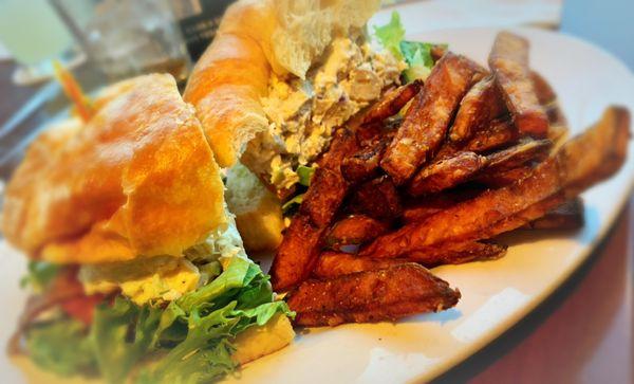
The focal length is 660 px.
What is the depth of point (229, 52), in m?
0.324
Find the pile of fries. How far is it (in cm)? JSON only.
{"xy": [436, 187], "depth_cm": 26.2}
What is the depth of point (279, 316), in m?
0.264
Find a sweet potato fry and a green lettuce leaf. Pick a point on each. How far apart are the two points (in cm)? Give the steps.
Sweet potato fry: pixel (520, 194), depth ≈ 24.1 cm
Green lettuce leaf: pixel (406, 49), depth ≈ 36.8 cm
Difference across the image ≈ 8.4 cm
Depth difference = 36.8 - 24.1 = 12.7 cm
Distance = √(difference across the image² + depth difference²) = √(8.4² + 12.7²) = 15.2 cm
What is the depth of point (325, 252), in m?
0.291
